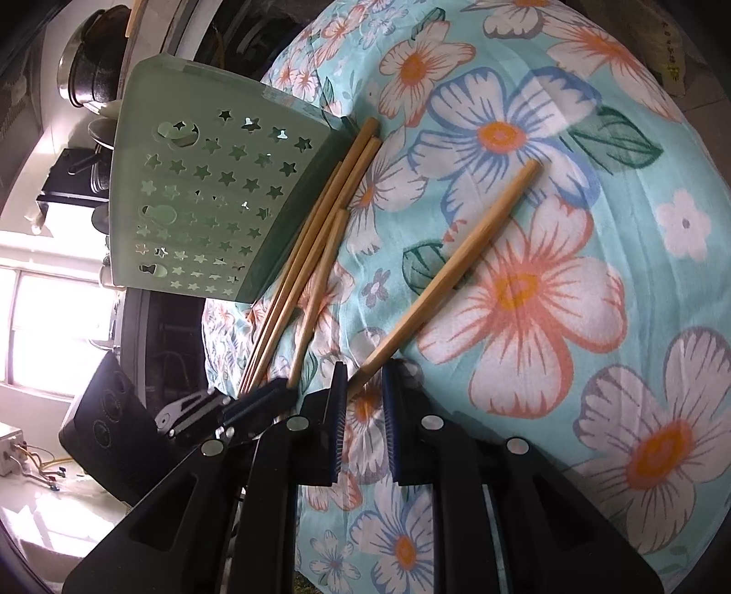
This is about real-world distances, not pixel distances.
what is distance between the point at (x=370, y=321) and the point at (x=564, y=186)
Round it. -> About 9 centimeters.
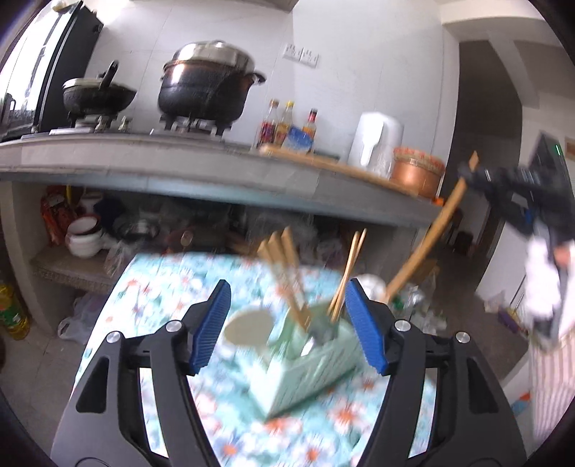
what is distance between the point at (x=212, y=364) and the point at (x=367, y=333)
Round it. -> About 27 centimeters.
